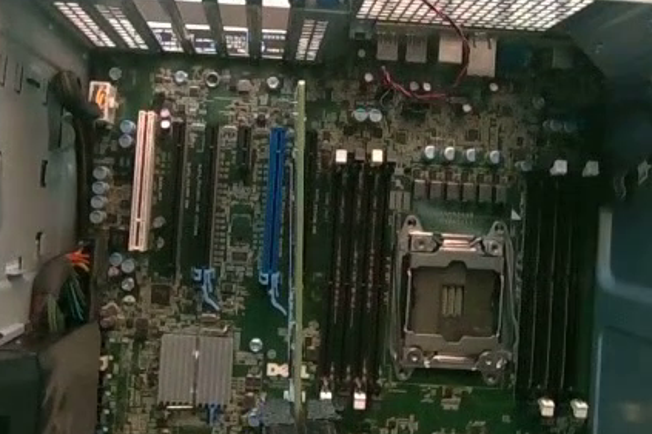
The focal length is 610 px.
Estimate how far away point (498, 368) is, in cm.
37.9
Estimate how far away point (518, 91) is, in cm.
39.1
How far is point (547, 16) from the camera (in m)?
0.328
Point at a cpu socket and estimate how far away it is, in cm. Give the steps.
Position in the image: (452, 293)
Endpoints: (450, 368), (456, 234)
Apparent size = √((456 - 450)² + (368 - 234)²) = 134 px
Physical size ≈ 8.4 cm
Distance from the camera = focal length · physical size / apparent size = 610 · 8.4 / 134 = 38.2 cm
